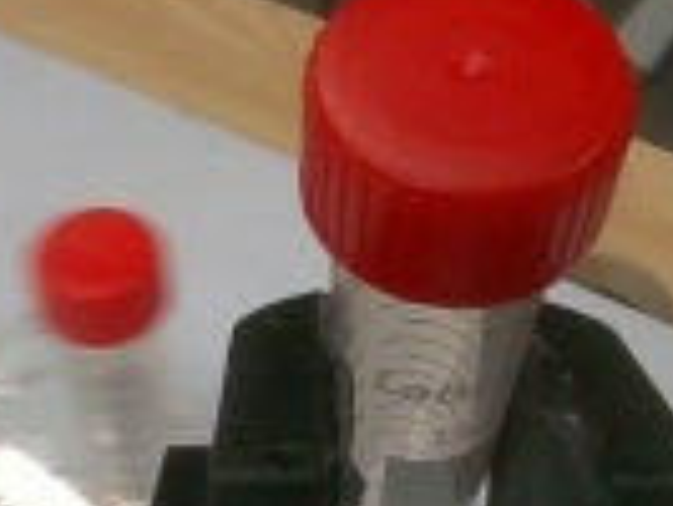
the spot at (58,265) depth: 0.16 m
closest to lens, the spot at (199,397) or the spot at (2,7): the spot at (199,397)
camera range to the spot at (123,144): 0.37 m
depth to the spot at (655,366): 0.32 m
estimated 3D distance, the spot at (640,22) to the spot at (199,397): 1.28 m
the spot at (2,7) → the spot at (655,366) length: 0.30 m
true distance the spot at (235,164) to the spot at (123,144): 0.04 m
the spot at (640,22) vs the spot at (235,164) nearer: the spot at (235,164)
